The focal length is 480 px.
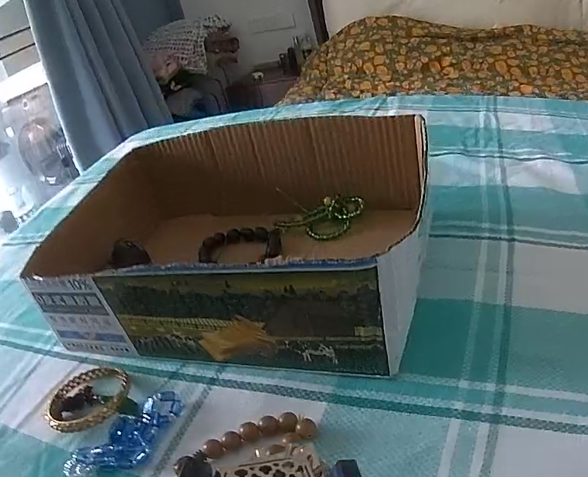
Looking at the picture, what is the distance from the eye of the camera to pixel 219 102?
2432 mm

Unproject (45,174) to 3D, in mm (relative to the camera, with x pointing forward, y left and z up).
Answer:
(2455, 1396, 427)

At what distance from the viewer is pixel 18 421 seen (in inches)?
11.56

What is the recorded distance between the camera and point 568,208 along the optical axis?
0.380 metres

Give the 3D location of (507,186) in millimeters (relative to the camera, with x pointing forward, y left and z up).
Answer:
(428, -205, 58)

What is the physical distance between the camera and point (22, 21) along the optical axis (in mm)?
2288

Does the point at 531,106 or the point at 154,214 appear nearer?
the point at 154,214

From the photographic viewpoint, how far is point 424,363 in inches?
10.56

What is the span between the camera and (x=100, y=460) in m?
0.244

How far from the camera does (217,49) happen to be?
7.903 feet

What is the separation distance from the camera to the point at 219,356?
11.67 inches

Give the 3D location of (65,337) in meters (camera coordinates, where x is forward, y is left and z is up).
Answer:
(0.344, 0.184, -0.073)

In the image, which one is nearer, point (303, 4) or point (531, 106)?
point (531, 106)

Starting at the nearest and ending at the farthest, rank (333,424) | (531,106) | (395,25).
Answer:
(333,424) < (531,106) < (395,25)

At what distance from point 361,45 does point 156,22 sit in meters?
1.219

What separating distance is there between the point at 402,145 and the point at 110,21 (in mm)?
1853

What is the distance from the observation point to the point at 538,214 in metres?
0.378

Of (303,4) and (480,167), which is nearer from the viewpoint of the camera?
(480,167)

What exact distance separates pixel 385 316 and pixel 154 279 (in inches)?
5.22

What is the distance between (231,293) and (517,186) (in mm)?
313

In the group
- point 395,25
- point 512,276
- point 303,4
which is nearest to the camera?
point 512,276

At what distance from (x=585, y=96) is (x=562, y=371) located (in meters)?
1.653

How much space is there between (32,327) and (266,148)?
275 millimetres
